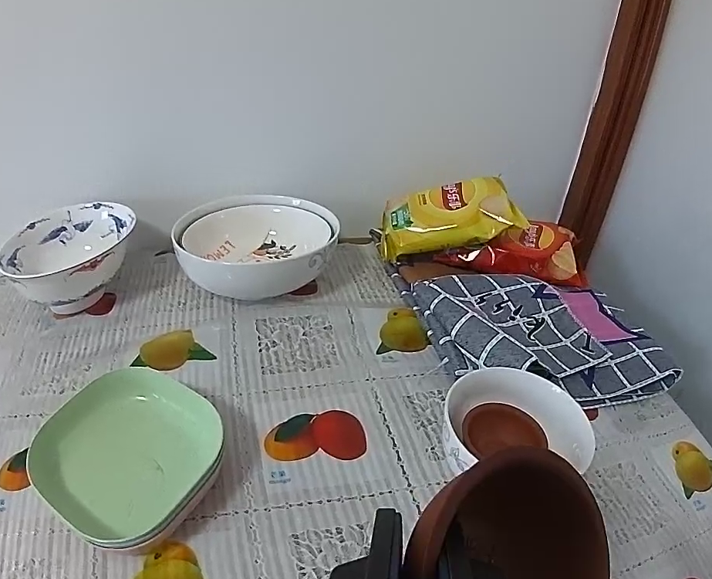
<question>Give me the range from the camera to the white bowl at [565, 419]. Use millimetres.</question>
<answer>About 351 mm.</answer>
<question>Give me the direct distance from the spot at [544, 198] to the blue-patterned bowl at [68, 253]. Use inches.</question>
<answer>About 29.0 in.</answer>
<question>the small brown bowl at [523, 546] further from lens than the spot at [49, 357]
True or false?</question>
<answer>False.</answer>
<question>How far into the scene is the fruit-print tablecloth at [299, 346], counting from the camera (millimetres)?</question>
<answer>About 474 mm.</answer>
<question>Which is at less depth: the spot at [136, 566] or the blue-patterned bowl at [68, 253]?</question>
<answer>The spot at [136, 566].</answer>
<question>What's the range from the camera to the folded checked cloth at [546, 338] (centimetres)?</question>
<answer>About 48.4 cm.</answer>
